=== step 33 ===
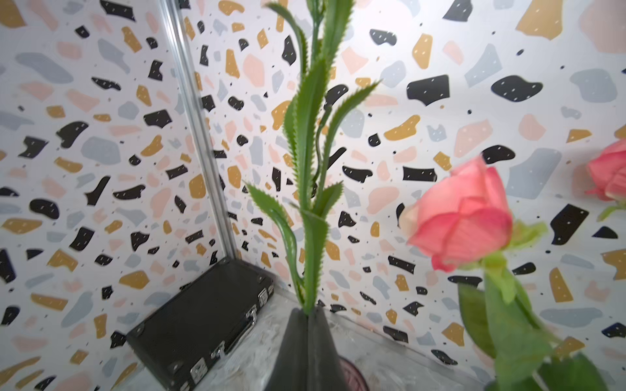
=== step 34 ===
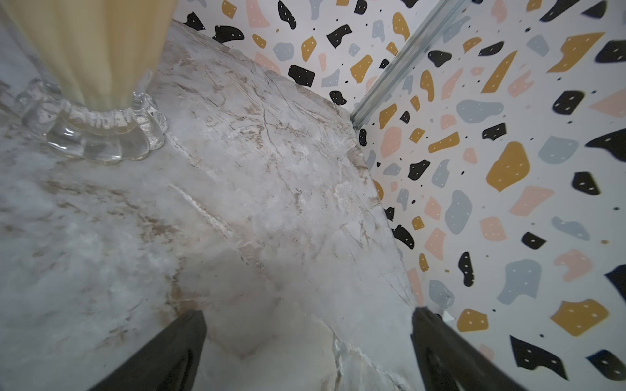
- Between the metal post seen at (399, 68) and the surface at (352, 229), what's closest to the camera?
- It looks like the surface at (352, 229) is nearer.
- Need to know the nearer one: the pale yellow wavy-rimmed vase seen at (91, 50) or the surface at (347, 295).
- The pale yellow wavy-rimmed vase seen at (91, 50) is nearer the lens.
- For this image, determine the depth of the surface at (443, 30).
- 40.4 centimeters.
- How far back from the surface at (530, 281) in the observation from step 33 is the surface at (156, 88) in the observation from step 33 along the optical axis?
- Something like 15.8 centimeters.
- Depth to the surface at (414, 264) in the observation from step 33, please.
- That's 44.1 centimeters.
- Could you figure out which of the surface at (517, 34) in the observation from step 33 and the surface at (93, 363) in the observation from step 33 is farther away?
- The surface at (93, 363) in the observation from step 33.
